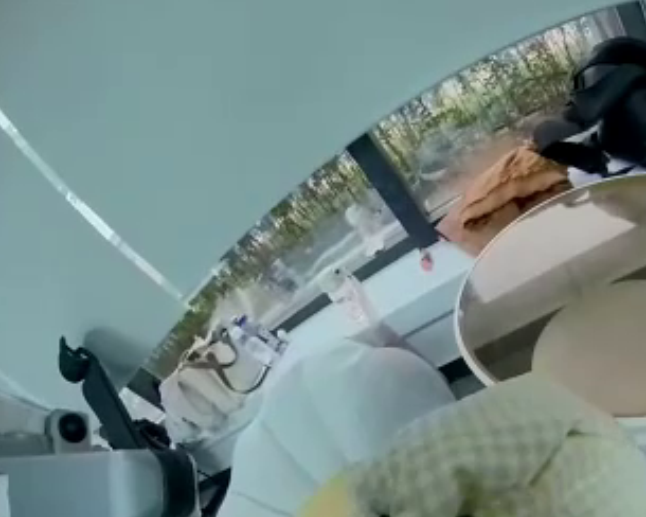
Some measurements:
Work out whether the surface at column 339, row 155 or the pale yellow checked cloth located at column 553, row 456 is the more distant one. the surface at column 339, row 155
